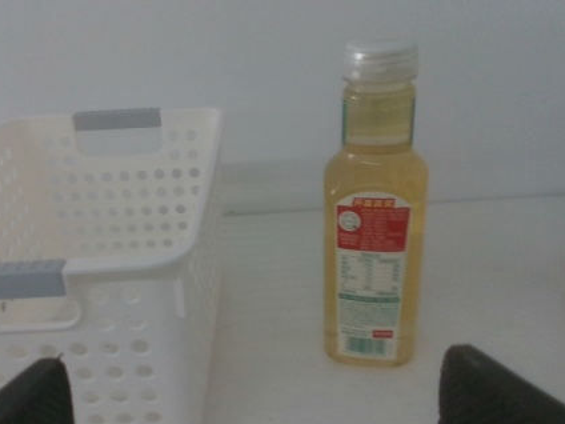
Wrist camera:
Input: Relative to where the hand is now, is the upright yellow-liquid plastic bottle left or right?
Output: right
Input: Along the direction of approach, how far does the white perforated basket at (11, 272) lie ahead of the tips (mm)?
Output: 134
Input: Along the approach axis, how far is the upright yellow-liquid plastic bottle ahead of the jaws (mm)?
Output: 224
Input: lateral delta fingertips to the white perforated basket
(Unit: mm)
Output: left by 99
